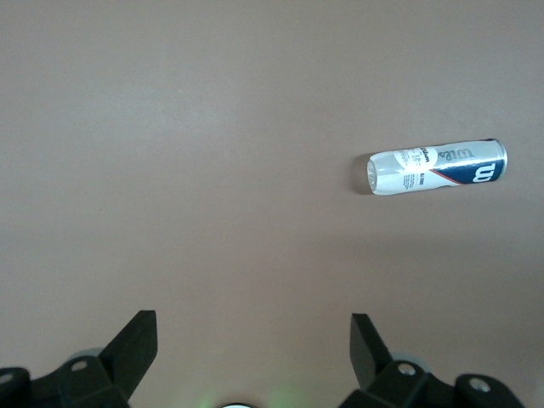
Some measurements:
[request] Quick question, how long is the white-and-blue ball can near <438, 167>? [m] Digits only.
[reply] 0.222
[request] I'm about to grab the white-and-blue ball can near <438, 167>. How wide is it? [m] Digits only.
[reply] 0.067
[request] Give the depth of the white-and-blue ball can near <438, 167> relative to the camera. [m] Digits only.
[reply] 0.538
